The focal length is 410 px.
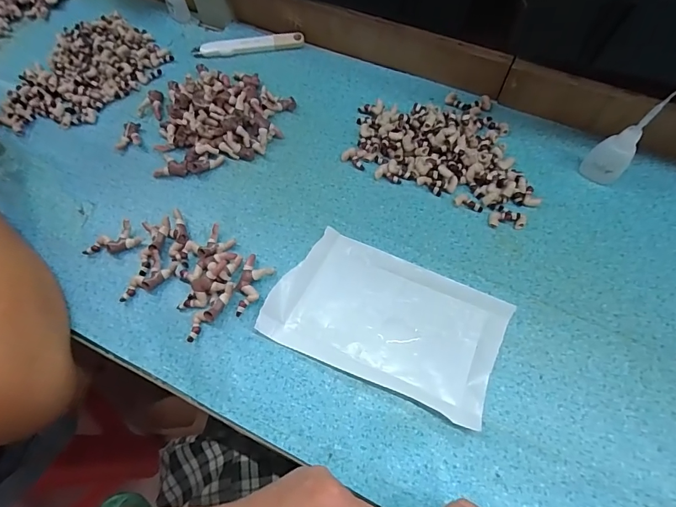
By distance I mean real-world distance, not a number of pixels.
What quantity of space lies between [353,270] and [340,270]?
0.041 ft

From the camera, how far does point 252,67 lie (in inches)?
20.28

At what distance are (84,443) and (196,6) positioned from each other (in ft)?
2.762

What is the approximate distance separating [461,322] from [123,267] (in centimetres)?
32.7

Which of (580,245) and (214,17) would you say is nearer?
(580,245)

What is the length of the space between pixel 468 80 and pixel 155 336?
42.3cm

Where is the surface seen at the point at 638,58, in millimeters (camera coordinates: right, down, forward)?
(245, -159, 338)

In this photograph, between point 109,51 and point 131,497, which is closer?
point 131,497

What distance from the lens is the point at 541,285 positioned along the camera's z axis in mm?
381

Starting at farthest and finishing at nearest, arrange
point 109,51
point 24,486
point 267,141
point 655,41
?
point 24,486, point 109,51, point 267,141, point 655,41

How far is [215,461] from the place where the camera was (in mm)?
463

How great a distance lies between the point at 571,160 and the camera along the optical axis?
43.5cm

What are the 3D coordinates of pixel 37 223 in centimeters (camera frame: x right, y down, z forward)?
(-31.5, -3.2, 43.3)

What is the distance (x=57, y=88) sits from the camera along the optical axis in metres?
0.488

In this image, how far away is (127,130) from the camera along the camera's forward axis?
46.6 centimetres

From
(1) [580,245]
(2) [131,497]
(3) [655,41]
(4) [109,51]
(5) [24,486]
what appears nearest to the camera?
(2) [131,497]

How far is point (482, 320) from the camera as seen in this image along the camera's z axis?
36.8cm

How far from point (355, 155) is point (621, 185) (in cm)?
27.1

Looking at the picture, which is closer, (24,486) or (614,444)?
(614,444)

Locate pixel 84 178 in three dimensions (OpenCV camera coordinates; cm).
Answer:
(-27.8, -8.2, 45.4)

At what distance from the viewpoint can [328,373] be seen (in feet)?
1.175

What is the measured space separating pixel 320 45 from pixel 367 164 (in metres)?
0.195

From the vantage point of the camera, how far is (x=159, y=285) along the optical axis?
392 millimetres
